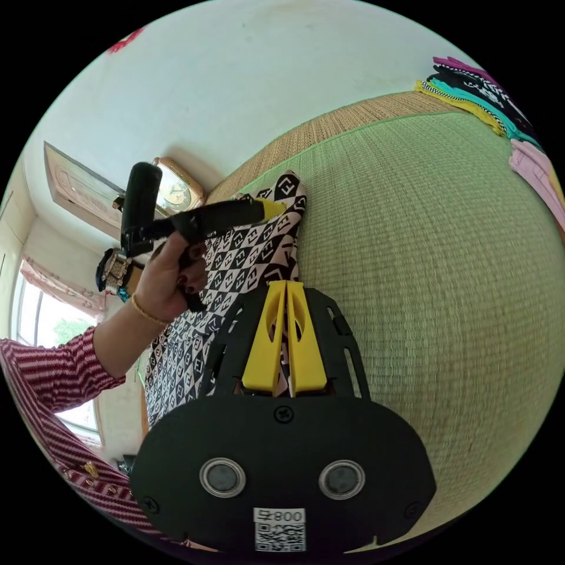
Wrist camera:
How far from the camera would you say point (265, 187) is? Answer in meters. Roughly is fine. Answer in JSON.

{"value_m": 0.38}

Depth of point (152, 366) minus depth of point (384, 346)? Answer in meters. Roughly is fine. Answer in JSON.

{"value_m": 0.30}

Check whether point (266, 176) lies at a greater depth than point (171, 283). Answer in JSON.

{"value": true}

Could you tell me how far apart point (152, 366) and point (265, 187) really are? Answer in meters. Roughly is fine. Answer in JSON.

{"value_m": 0.67}

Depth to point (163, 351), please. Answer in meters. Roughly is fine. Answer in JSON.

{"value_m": 0.42}

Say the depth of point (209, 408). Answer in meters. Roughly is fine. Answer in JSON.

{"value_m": 0.04}

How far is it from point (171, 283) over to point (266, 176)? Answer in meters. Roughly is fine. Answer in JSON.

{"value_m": 0.41}

